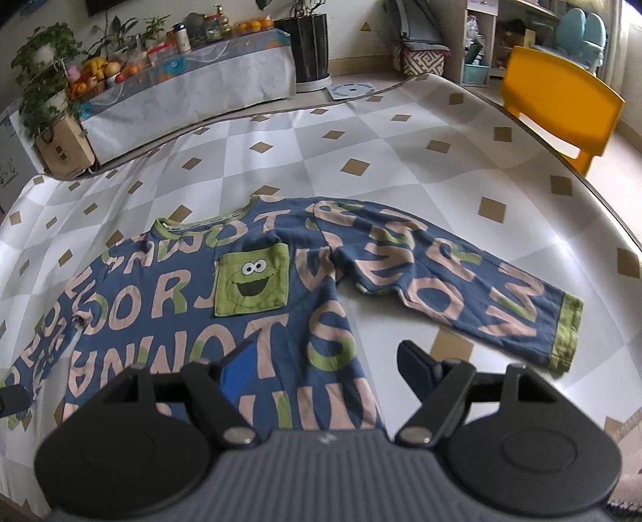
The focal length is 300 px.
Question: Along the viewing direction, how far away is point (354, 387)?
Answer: Approximately 0.271 m.

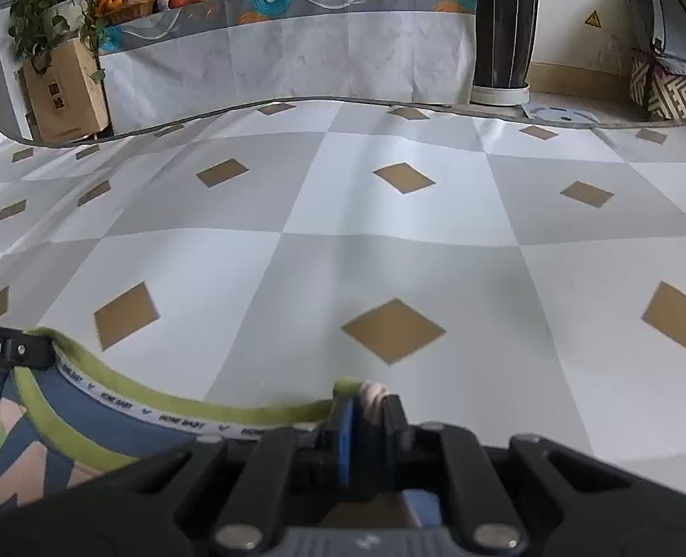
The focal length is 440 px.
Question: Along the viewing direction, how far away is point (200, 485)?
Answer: Approximately 0.070 m.

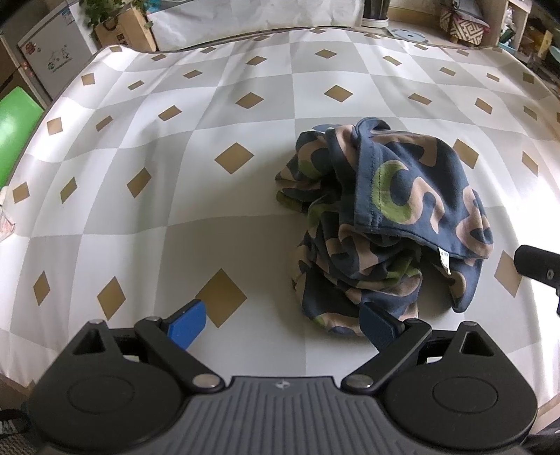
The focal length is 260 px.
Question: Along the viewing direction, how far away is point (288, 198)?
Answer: Approximately 0.288 m.

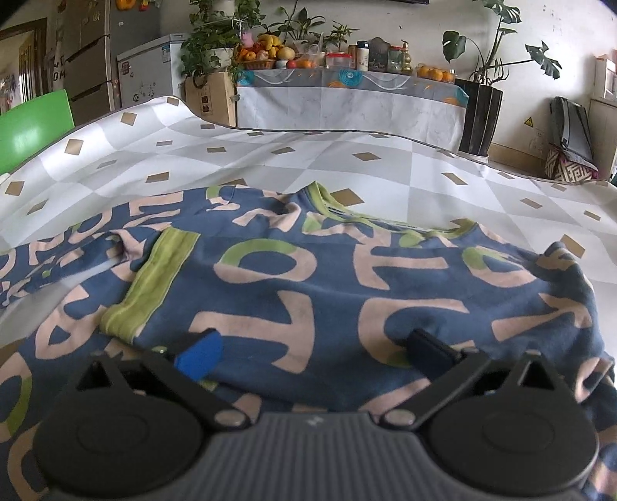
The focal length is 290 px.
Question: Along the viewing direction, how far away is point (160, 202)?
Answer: Approximately 0.306 m.

